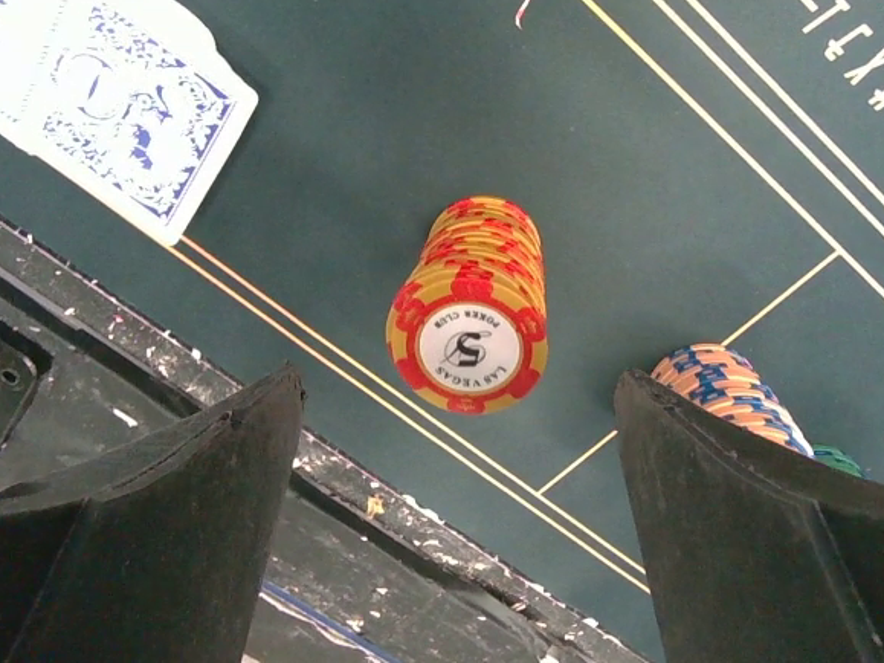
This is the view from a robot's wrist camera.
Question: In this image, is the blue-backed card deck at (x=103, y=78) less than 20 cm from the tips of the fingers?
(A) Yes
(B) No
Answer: A

